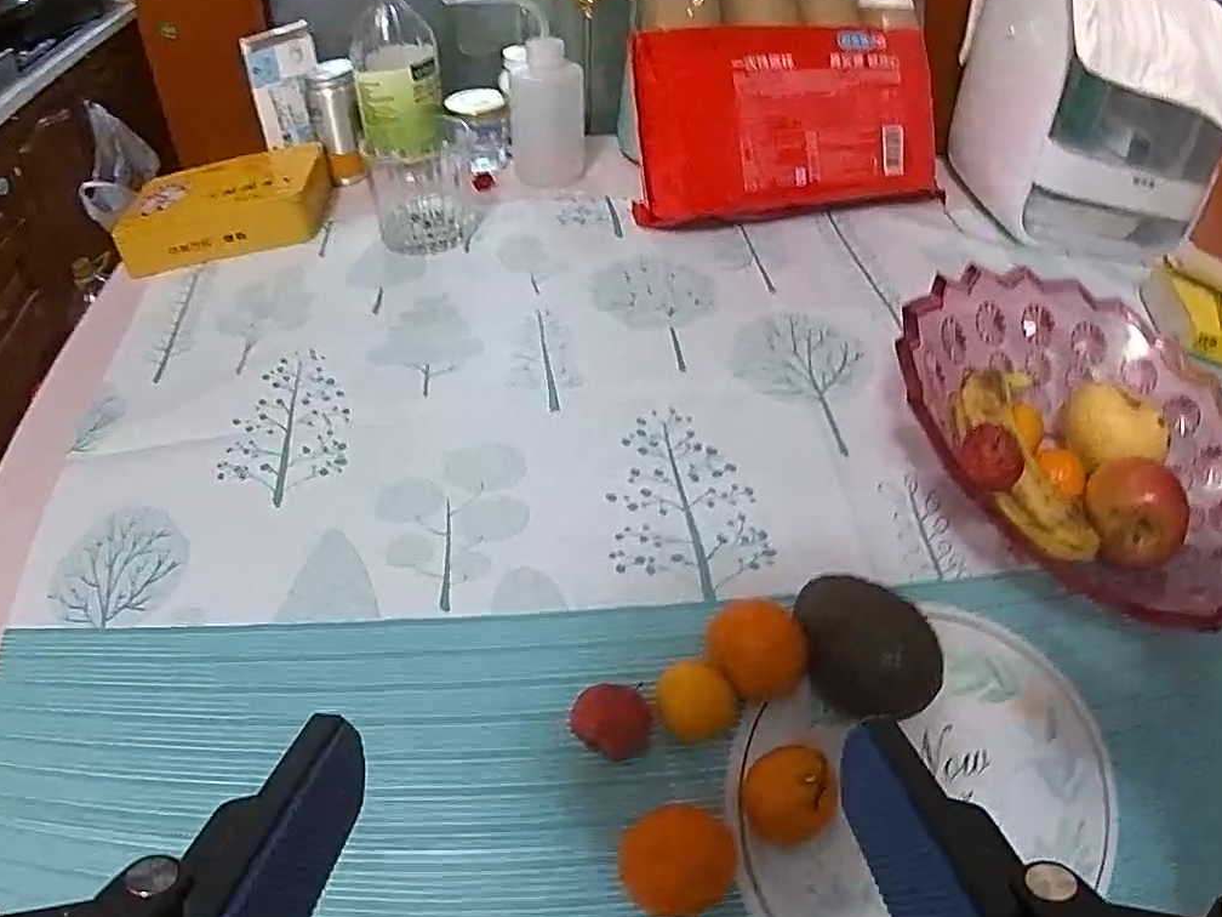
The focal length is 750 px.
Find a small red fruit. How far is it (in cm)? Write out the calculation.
Location: (610, 718)
Endpoints: (576, 697), (650, 739)
Size in the image = √((650 - 576)² + (739 - 697)²) = 85 px
Actual size ≈ 3.5 cm
Depth = focal length × actual size / size in the image = 750 × 3.5 / 85 = 30.9 cm
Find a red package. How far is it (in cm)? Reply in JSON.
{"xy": [780, 118], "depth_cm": 48.7}
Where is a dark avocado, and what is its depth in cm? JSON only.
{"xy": [871, 645], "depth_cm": 28.9}
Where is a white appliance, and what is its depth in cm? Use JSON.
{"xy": [1095, 100], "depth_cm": 43.1}
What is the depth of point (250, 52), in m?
0.520
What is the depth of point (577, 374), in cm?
44.7
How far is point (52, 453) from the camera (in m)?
0.416
